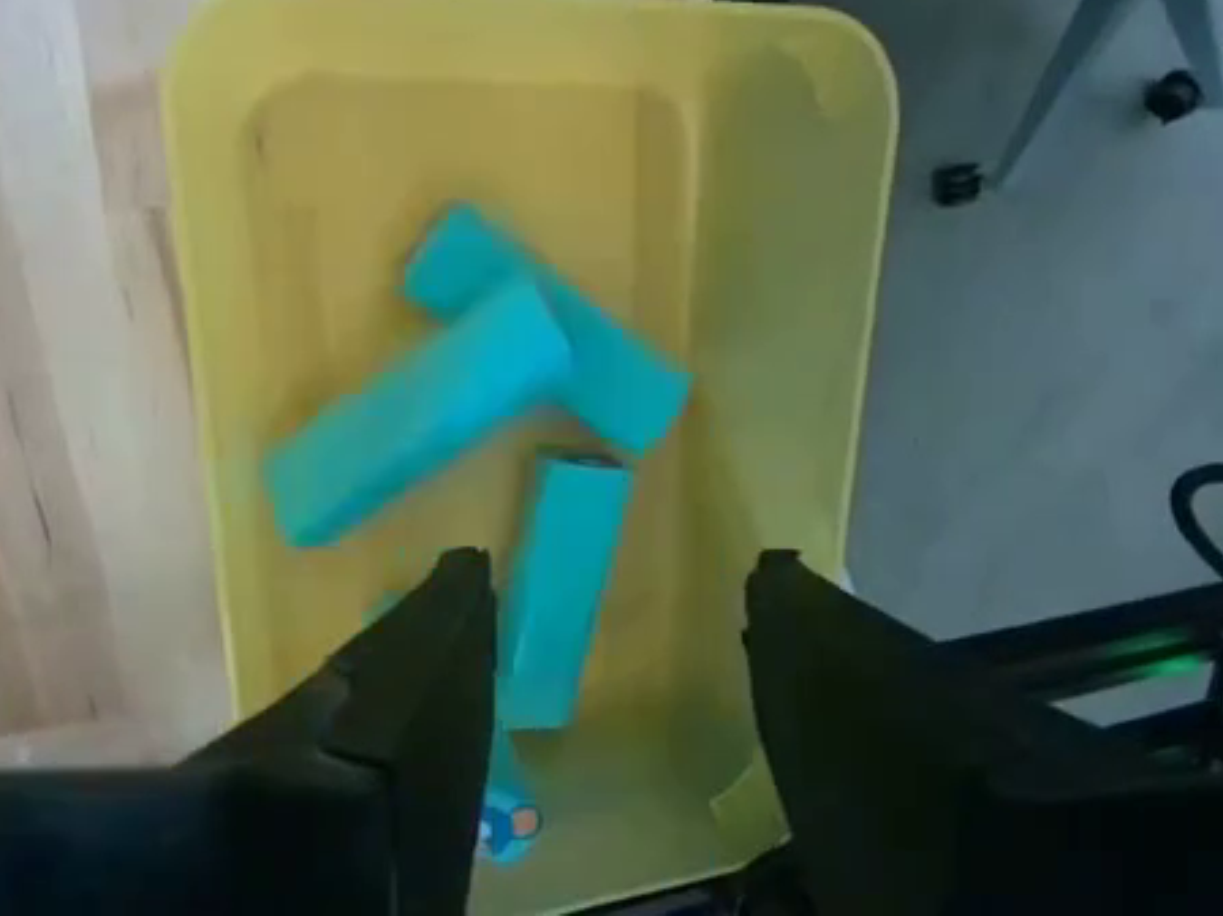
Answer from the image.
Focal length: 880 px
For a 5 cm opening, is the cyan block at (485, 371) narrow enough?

Yes.

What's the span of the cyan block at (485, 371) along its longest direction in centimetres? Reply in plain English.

My estimate is 7.7 cm.

